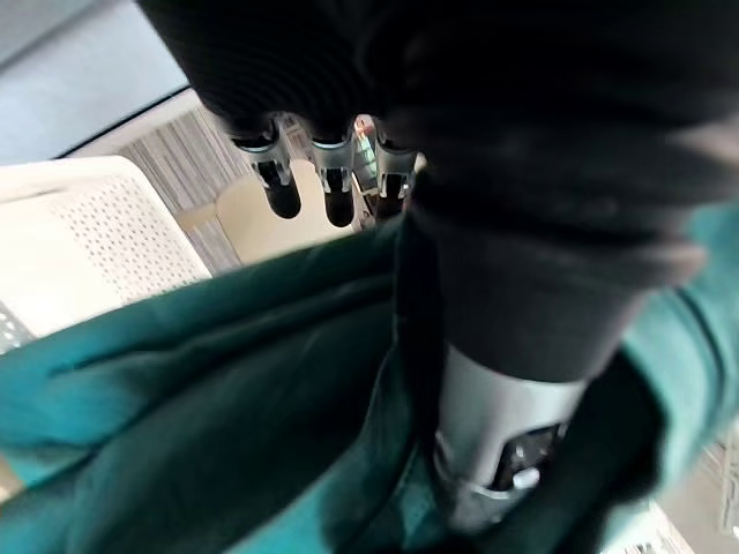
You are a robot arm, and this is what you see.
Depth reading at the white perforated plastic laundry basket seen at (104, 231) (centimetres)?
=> 40.6 cm
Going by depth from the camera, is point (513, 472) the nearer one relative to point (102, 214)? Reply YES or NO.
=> YES
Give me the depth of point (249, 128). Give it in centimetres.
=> 10.5 cm
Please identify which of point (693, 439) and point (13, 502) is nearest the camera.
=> point (693, 439)
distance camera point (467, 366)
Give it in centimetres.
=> 7.2 cm
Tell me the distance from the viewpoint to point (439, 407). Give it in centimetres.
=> 8.6 cm
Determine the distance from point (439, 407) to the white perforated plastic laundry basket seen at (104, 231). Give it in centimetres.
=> 47.0 cm
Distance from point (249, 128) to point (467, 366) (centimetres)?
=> 9.1 cm
